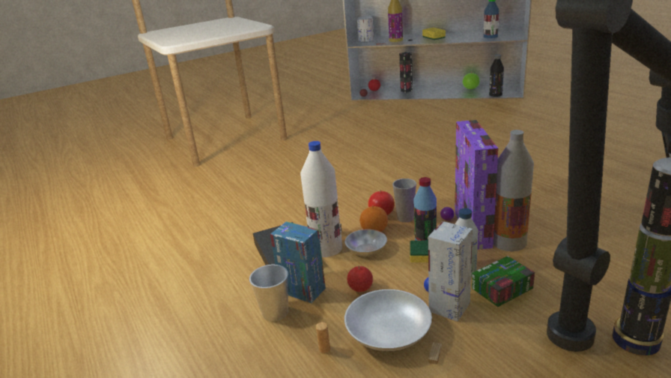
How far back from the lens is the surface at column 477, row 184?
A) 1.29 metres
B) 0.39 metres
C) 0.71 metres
A) 1.29 metres
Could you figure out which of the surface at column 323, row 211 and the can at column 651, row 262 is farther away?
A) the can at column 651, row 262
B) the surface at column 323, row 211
B) the surface at column 323, row 211
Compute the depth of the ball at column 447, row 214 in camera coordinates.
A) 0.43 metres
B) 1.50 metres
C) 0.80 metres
B) 1.50 metres
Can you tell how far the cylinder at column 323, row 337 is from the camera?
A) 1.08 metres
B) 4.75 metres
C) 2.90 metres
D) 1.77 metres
A) 1.08 metres
